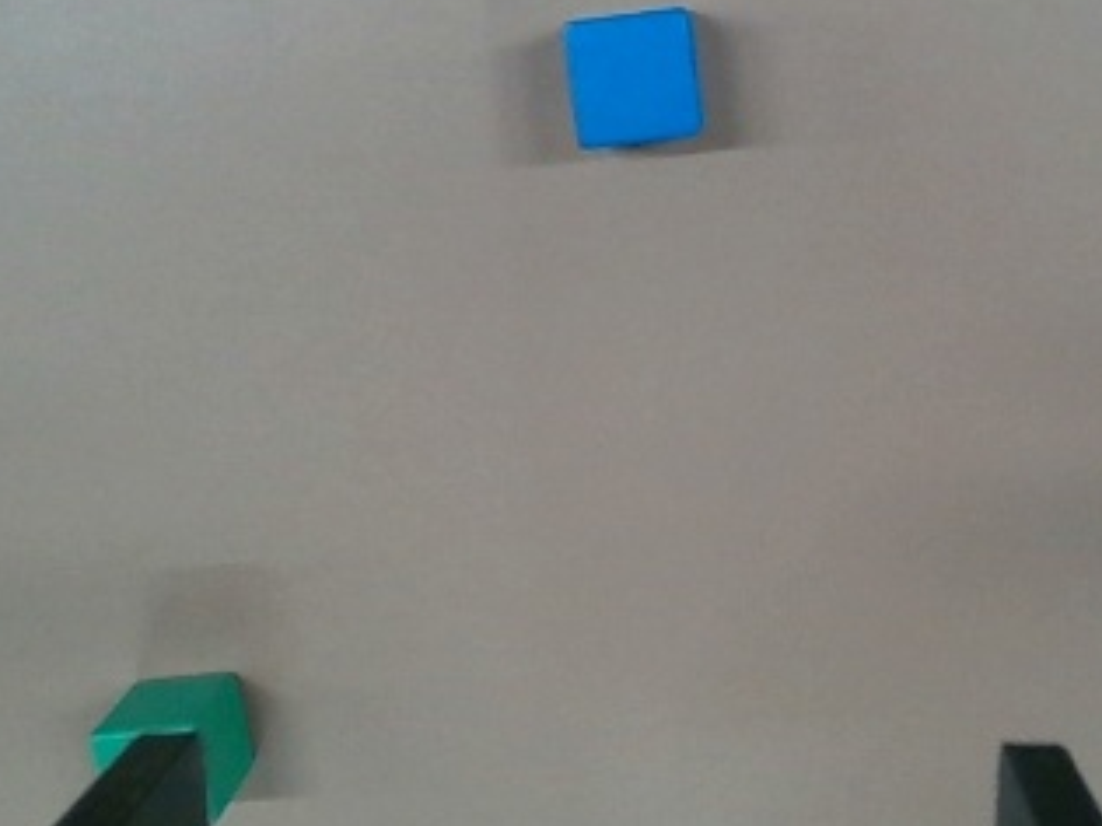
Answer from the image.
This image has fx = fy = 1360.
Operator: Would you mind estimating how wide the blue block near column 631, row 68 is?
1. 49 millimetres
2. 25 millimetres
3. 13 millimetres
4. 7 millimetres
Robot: 1
